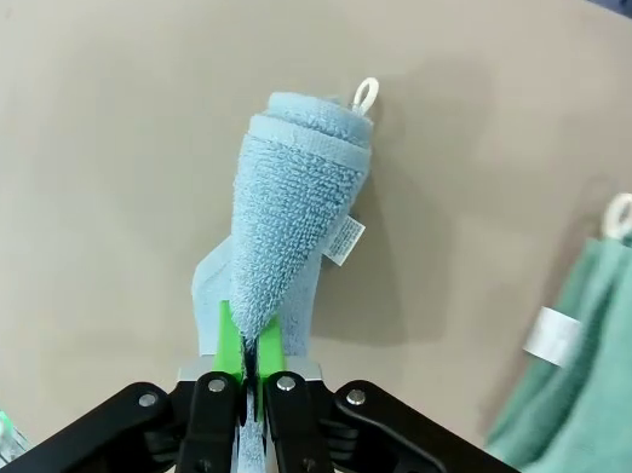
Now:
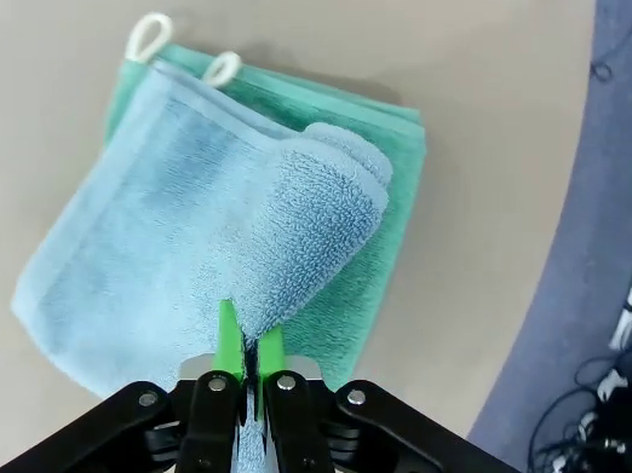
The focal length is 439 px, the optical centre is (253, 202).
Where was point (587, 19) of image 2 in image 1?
out of view
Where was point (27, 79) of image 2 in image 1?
[458, 214]
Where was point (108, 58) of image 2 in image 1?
[561, 217]
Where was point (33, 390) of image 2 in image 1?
out of view
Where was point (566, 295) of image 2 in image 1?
out of view
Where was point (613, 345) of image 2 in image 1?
out of view
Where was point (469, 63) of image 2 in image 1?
out of view
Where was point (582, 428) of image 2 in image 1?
out of view
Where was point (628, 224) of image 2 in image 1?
out of view
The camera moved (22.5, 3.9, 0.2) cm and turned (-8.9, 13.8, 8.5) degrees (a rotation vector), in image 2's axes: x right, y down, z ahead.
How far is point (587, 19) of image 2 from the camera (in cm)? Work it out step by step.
Same point in image 1: out of view, so can't triangulate
Estimated depth: about 19.8 cm
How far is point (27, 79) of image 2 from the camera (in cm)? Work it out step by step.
Same point in image 1: (458, 214)
Lens distortion: too large to triangulate
Estimated depth: about 27.7 cm
